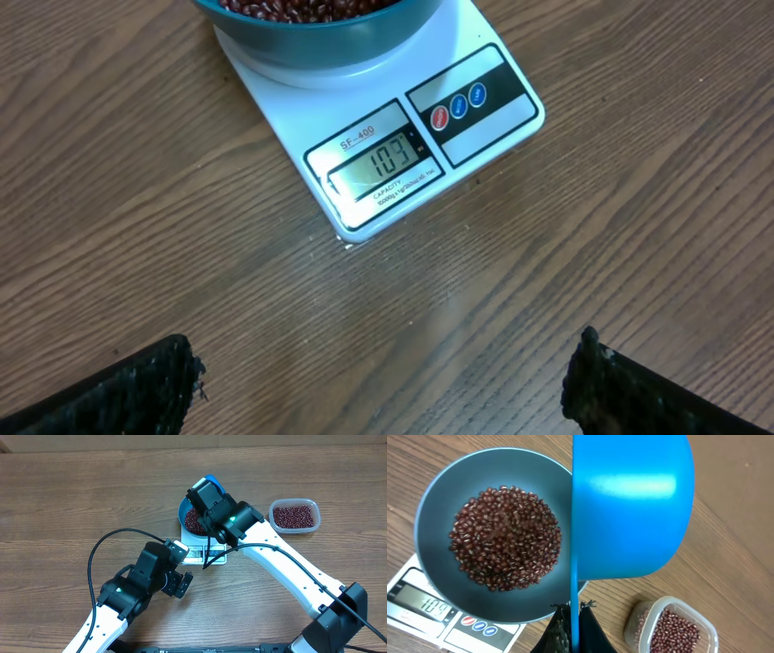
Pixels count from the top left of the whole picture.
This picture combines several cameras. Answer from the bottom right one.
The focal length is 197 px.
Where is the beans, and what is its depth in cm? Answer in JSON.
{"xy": [505, 538], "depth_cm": 22.1}
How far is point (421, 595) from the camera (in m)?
0.212
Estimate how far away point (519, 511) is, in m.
0.232
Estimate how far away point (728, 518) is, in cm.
50.6
